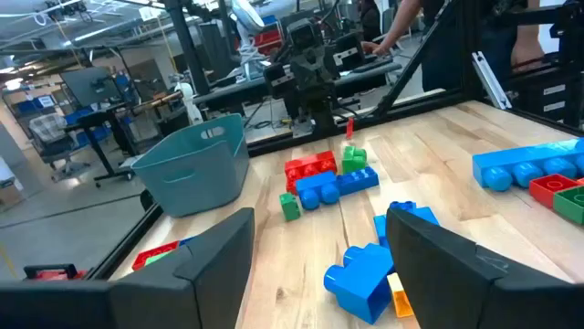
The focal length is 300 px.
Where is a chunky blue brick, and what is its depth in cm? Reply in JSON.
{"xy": [359, 179], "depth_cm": 46.5}
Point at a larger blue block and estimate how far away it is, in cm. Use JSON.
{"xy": [505, 167], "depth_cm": 36.7}
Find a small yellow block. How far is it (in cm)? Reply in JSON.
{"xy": [400, 310], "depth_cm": 25.2}
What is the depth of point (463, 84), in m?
0.702
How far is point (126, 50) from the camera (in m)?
4.692
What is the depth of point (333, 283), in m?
0.275
